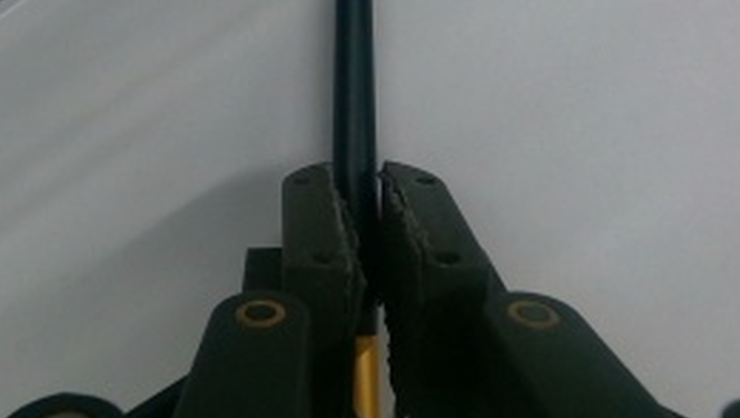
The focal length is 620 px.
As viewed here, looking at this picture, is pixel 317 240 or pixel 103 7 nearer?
pixel 317 240

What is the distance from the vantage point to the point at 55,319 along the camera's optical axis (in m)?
0.11

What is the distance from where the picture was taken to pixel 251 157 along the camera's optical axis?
0.12 metres

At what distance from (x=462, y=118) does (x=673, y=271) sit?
1.95 inches

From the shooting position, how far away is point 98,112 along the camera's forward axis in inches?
4.49

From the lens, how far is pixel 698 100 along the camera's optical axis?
12.8 cm

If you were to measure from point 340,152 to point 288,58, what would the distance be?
1.27 inches

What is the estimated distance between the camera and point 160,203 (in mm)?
114

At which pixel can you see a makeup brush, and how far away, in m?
(354,7), 0.107 m

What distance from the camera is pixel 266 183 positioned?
0.12 meters

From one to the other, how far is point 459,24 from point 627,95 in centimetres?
3.6

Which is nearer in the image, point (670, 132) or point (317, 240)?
point (317, 240)

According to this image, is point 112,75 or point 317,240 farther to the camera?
point 112,75

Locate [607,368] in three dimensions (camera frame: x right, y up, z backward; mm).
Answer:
(23, -16, -64)

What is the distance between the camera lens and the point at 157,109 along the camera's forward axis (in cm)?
11.6

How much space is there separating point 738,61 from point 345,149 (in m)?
0.09

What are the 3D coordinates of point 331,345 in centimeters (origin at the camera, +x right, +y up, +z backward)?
(-0.5, -1.7, -7.8)

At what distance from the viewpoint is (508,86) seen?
12.4 cm
